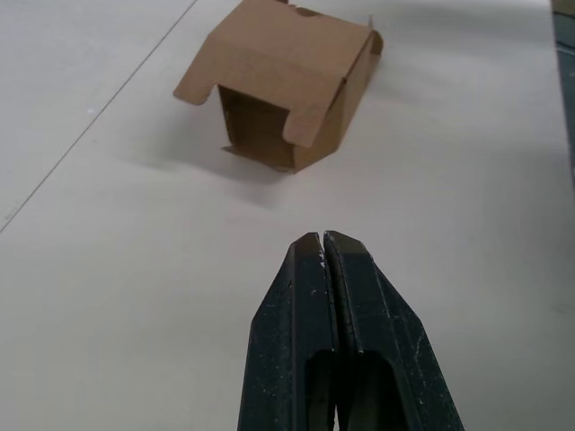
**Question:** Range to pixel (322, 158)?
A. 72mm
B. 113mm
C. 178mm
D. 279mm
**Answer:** D

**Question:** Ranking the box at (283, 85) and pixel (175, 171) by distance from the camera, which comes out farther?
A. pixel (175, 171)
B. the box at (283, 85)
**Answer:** A

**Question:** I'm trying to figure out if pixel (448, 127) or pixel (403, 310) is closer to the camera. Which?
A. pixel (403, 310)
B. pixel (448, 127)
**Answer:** A

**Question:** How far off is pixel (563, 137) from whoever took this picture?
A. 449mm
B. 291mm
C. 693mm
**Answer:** B

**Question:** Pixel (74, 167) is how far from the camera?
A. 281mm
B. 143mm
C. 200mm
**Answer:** A

